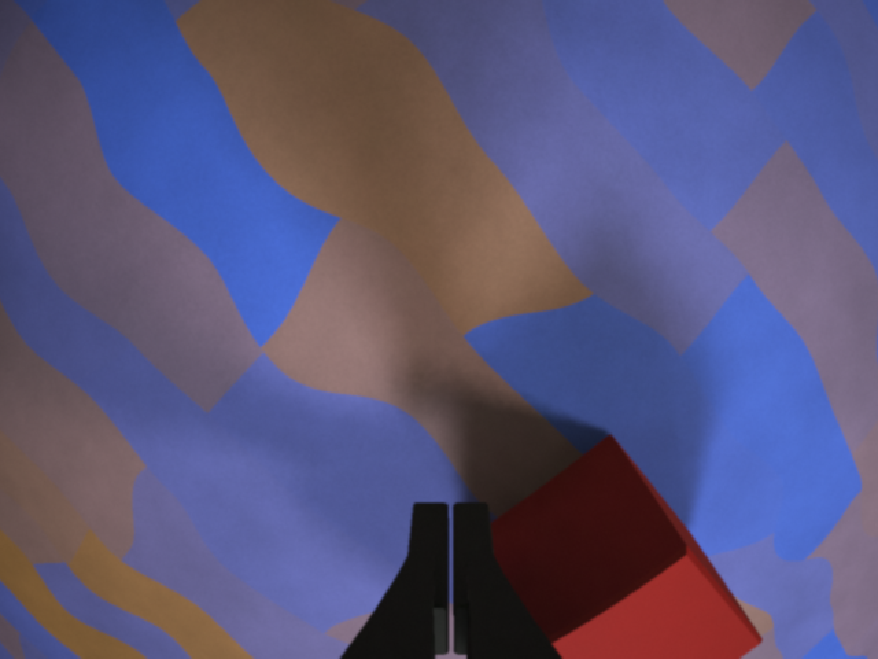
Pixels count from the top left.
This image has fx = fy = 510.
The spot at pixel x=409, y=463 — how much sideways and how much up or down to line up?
11 mm left; 2 mm up

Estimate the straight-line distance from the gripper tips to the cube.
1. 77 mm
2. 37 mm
2. 37 mm

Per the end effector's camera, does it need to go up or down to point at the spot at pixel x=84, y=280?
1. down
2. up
2. up

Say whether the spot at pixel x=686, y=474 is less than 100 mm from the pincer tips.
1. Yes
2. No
1. Yes

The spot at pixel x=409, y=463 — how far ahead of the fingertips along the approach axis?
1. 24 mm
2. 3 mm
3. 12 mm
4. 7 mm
1. 24 mm

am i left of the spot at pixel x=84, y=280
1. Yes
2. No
2. No

